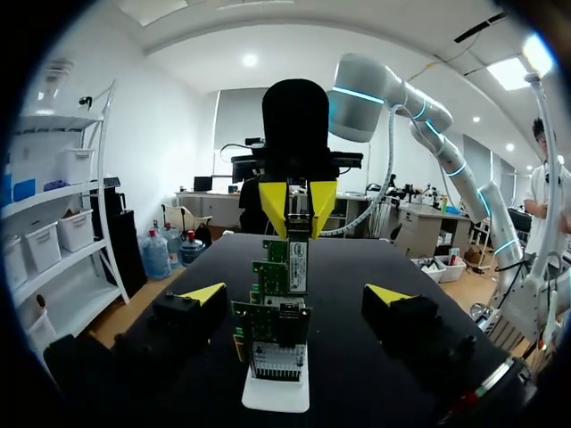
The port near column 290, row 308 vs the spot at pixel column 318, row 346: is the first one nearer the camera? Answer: yes
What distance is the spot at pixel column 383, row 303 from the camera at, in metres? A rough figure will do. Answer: The spot at pixel column 383, row 303 sits about 0.08 m away.
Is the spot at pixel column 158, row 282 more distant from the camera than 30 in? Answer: yes
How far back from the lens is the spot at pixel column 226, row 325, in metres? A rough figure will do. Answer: It's about 0.27 m away.
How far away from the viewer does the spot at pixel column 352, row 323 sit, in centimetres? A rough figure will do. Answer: About 29 cm from the camera.
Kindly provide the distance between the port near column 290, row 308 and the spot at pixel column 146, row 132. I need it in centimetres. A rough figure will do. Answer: Roughly 258 cm in a straight line.
